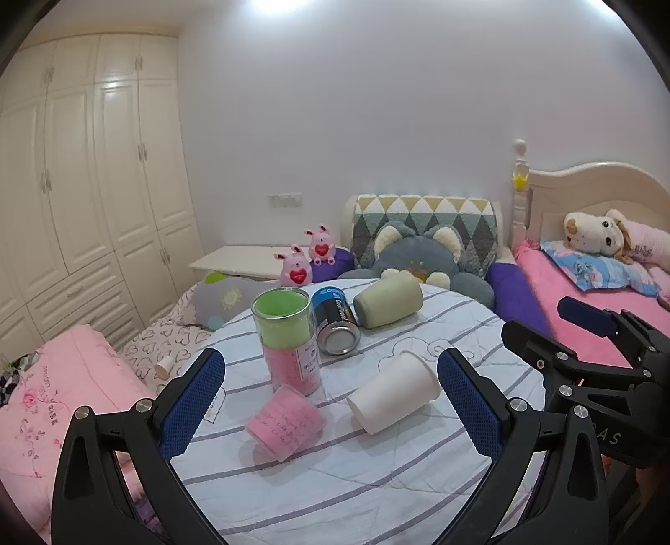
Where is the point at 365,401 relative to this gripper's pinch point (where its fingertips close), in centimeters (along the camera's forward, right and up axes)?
(10.5, 3.6, -9.1)

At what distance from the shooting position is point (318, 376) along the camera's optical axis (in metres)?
0.319

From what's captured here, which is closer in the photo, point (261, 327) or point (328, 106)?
point (261, 327)

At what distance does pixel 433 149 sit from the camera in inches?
40.99

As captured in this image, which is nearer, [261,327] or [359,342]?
[261,327]

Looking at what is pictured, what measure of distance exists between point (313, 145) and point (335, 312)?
1.181 m

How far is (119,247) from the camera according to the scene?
4.274ft

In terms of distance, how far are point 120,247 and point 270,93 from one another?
4.521 ft

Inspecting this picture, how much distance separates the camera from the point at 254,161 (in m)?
1.456

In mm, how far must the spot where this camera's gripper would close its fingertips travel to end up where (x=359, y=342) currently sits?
257

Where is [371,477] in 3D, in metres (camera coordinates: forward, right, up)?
(0.195, 0.041, -0.198)

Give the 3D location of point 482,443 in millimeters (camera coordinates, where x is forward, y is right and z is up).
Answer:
(62, 51, -56)

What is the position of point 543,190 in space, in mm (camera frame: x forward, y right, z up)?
(823, 972, 384)

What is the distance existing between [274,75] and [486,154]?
122.8 centimetres

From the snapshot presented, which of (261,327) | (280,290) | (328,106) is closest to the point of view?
(261,327)

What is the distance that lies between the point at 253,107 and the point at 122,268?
4.469 ft

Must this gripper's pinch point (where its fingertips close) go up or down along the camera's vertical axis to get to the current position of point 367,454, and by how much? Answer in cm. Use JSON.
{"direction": "down", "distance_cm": 15.1}

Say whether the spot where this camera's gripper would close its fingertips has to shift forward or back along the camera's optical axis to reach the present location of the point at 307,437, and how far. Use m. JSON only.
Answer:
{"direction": "forward", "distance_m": 0.095}

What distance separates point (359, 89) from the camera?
3.395ft

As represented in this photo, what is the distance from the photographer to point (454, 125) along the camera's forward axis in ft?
3.092

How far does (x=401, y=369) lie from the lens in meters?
0.251

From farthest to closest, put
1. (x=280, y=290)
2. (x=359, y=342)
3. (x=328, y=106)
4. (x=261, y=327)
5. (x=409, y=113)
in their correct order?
(x=328, y=106), (x=409, y=113), (x=359, y=342), (x=280, y=290), (x=261, y=327)

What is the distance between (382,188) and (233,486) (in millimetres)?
1291

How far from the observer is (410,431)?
0.781 feet

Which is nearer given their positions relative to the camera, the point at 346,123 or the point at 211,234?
the point at 346,123

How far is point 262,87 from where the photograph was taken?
121.2 cm

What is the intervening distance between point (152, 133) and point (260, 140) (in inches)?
36.15
